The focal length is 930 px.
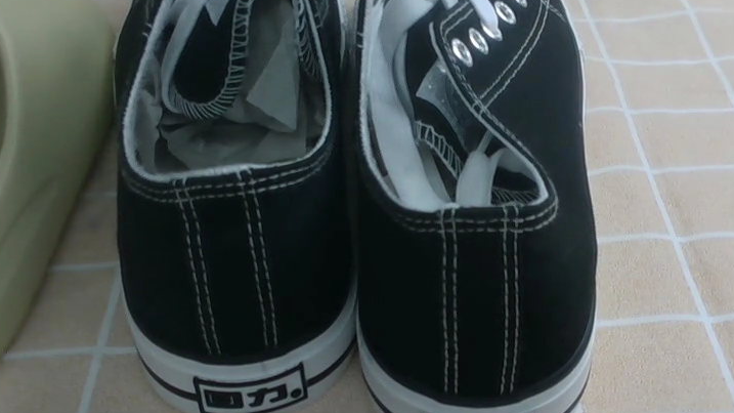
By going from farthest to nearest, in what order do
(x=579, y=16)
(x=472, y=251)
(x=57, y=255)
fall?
1. (x=579, y=16)
2. (x=57, y=255)
3. (x=472, y=251)

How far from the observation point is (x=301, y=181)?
0.781ft

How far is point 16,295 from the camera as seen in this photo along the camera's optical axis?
30.7cm

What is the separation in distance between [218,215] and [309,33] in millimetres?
59

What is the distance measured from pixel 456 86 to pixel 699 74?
233 millimetres

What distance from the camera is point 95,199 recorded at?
0.376 m

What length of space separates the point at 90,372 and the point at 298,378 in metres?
0.076

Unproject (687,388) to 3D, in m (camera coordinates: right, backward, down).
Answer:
(0.097, -0.273, 0.055)

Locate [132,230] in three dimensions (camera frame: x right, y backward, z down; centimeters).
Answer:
(-5.9, -24.3, 0.6)

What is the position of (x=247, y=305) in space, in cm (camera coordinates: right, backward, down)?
(-3.2, -24.7, 2.6)

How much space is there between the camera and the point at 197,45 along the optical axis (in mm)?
268

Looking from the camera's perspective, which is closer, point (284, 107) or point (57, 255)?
point (284, 107)

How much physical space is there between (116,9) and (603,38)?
247 millimetres

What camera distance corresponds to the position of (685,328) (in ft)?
0.962

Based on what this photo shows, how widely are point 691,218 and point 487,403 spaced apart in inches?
5.47

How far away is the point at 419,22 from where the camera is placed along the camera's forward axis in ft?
0.776

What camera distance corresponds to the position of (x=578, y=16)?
0.468 metres

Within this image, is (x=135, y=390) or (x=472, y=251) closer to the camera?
(x=472, y=251)

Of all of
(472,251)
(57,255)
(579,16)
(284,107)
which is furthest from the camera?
(579,16)

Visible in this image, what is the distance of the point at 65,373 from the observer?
30.4 centimetres

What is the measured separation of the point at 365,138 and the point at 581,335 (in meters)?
0.078

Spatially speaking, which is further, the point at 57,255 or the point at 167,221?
the point at 57,255

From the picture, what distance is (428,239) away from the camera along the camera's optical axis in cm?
22.0
